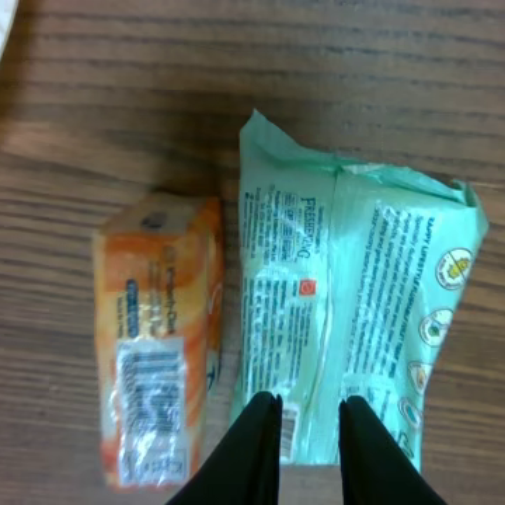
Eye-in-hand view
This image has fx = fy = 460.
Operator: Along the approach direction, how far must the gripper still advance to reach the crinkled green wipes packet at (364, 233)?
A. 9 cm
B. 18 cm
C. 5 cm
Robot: C.
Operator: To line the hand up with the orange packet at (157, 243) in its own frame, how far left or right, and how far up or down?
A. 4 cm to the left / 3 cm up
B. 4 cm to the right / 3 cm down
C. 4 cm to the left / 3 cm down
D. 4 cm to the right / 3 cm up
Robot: A.
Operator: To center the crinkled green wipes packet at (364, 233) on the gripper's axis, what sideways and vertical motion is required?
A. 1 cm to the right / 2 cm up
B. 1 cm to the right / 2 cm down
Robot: A.
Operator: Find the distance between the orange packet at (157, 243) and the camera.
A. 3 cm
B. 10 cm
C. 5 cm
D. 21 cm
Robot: B.
